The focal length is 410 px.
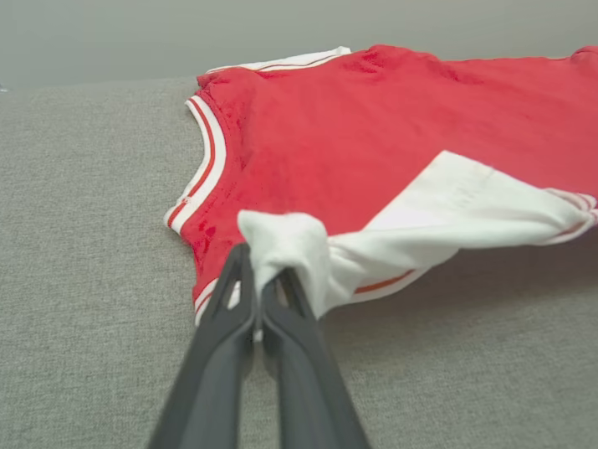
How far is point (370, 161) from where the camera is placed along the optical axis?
279 mm

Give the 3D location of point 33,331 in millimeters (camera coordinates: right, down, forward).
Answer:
(-130, 52, 183)

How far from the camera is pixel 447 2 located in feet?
2.071

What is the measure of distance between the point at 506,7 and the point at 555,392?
63.8 cm

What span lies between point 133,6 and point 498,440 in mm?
642

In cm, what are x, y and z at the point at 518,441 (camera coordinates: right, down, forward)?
(9.0, 9.0, 17.7)

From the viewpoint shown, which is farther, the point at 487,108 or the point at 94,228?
the point at 487,108

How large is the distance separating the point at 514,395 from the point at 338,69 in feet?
0.982

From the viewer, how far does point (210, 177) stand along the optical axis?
264mm

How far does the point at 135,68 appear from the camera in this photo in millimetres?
623

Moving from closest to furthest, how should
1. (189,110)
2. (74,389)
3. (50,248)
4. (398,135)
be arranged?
(74,389) < (50,248) < (398,135) < (189,110)

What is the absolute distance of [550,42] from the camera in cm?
70.1

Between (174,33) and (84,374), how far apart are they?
56.2 centimetres

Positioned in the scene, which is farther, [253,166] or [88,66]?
[88,66]

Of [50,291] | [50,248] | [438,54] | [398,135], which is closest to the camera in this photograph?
[50,291]

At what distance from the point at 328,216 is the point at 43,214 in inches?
6.94

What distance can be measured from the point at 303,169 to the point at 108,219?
12.6 centimetres

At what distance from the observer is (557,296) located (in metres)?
0.227

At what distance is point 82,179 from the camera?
263mm

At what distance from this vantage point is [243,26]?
1.990ft

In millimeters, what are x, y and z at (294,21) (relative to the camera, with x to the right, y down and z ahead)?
(-6, -303, 614)

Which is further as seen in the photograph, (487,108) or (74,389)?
(487,108)

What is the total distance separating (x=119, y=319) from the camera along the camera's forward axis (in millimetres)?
193
